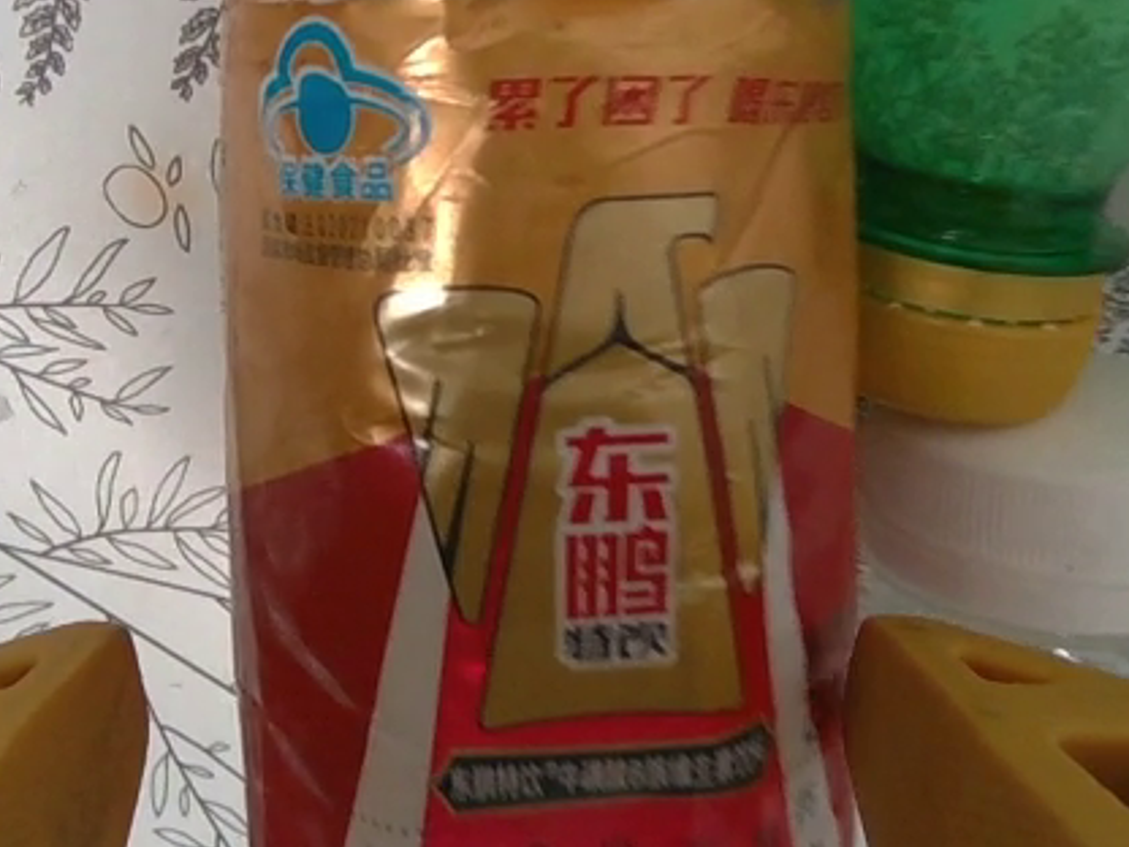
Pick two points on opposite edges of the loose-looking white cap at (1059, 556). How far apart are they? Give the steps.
Physical size ≈ 2.2 cm
Edge pixels: (1059, 411), (1059, 636)
Size in the image = 636 − 411 = 225 px
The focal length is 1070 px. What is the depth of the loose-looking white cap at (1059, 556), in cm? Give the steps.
Depth = focal length × physical size ÷ size in the image = 1070 × 2.2 ÷ 225 = 10.5 cm
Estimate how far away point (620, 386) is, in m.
0.077
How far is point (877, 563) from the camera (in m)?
0.115
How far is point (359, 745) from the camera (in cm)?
8.4
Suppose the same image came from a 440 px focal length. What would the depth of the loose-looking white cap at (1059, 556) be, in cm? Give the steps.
Depth = focal length × physical size ÷ size in the image = 440 × 2.2 ÷ 225 = 4.3 cm
